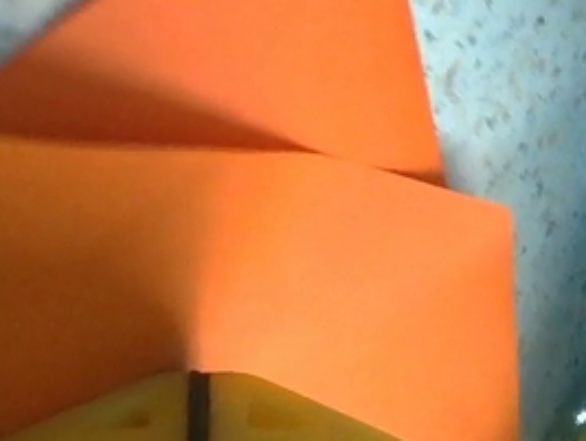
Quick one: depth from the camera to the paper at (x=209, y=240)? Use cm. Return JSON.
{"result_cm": 9.0}

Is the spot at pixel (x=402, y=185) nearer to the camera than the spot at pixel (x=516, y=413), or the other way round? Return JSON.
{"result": "spot at pixel (x=402, y=185)"}

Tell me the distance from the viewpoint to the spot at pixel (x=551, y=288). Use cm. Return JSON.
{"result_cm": 17.1}

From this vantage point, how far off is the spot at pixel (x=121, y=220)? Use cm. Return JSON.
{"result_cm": 8.0}

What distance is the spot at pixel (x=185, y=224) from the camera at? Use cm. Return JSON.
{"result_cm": 8.6}

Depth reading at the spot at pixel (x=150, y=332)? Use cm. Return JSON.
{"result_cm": 8.8}

